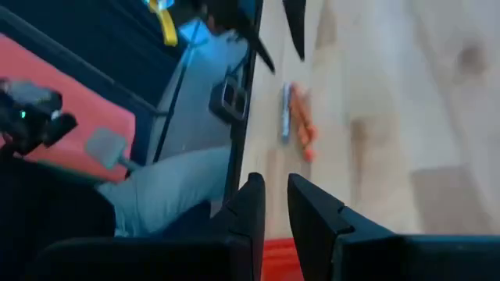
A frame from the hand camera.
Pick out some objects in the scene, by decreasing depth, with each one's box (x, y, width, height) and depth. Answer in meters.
1. gray marker: [281, 83, 10, 61], 0.315 m
2. orange plastic toy: [289, 83, 29, 79], 0.307 m
3. red plastic object: [261, 238, 43, 43], 0.218 m

